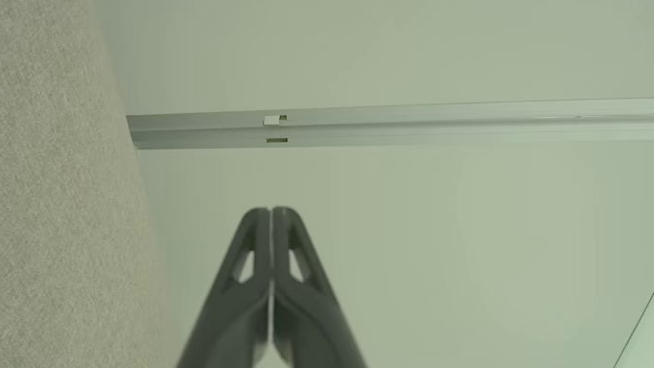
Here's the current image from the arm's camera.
> Which is more close to camera, the spot at pixel (526, 245) or the spot at pixel (238, 20)?
the spot at pixel (238, 20)
> Farther one, the spot at pixel (389, 171) or the spot at pixel (10, 80)?
the spot at pixel (389, 171)
> Is the spot at pixel (71, 253) farther from the camera than the spot at pixel (112, 32)? Yes or no?
no
> Is the rail at pixel (458, 123) in excess of 10 inches from the lens? Yes or no?
yes
> At what distance from the camera does the spot at pixel (227, 76) appear? In inches, please. Roughly is fine.
26 inches
> From the rail at pixel (458, 123), how far is the spot at pixel (112, 32)? In inches, please. Roughly is fine.
20 inches
